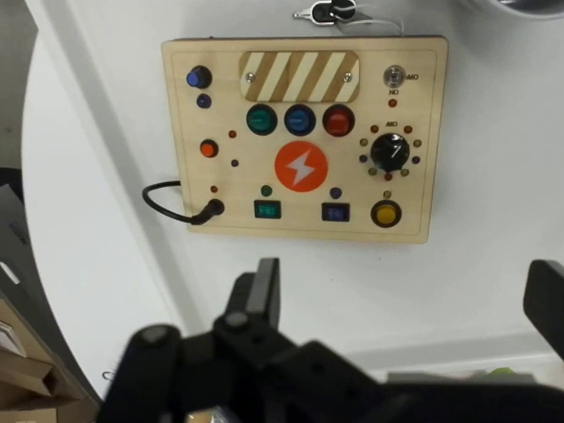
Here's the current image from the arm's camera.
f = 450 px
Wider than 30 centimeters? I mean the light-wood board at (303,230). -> No
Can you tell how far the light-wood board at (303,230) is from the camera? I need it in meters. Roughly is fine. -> 0.36 meters
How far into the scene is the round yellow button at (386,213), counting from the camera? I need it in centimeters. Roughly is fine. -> 34 centimeters
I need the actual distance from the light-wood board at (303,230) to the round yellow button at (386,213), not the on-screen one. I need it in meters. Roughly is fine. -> 0.07 meters
